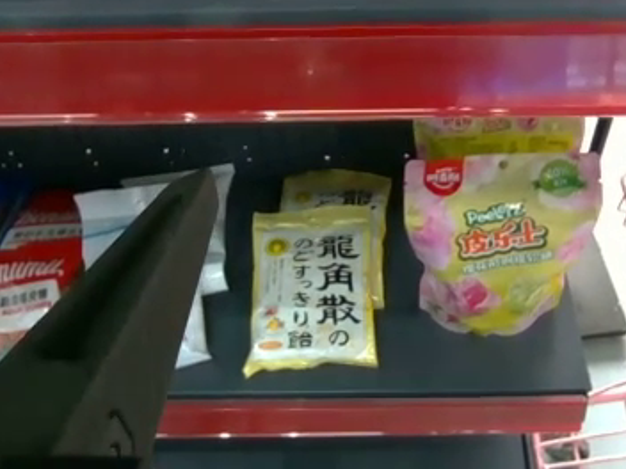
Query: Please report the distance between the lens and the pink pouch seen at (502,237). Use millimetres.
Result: 521
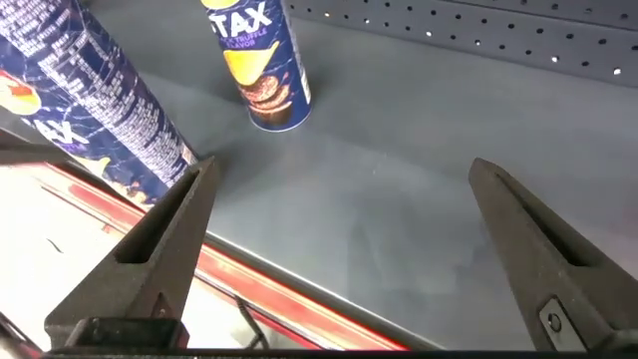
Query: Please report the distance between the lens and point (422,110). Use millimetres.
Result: 314
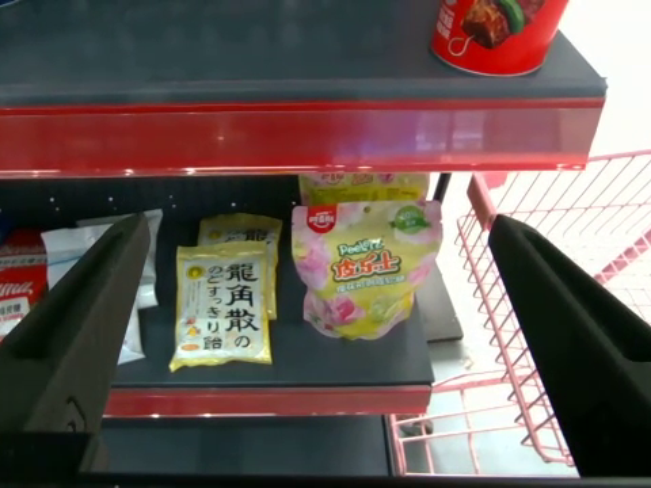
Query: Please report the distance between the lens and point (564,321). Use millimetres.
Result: 97
